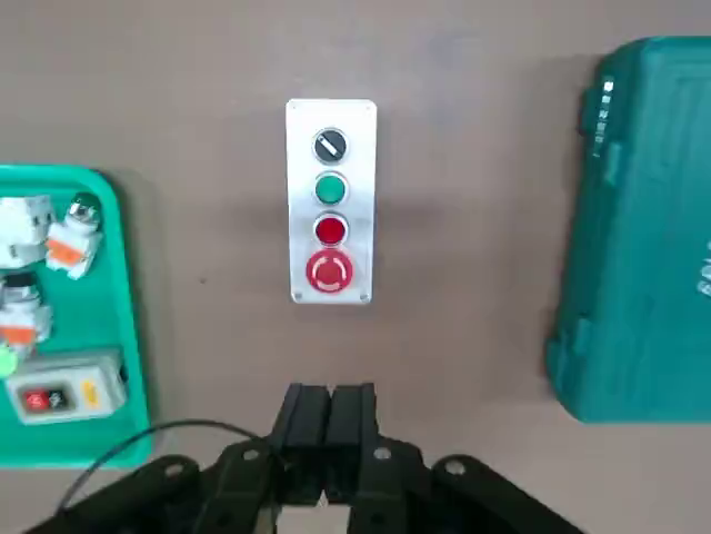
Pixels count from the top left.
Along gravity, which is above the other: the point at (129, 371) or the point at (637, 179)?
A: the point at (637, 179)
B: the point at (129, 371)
A: the point at (637, 179)
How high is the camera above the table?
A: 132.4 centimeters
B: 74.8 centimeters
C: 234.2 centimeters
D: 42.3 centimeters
D: 42.3 centimeters
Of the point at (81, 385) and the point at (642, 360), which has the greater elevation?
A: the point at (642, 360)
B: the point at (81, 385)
A: the point at (642, 360)
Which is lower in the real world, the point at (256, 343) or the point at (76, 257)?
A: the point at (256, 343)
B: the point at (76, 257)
A: the point at (256, 343)
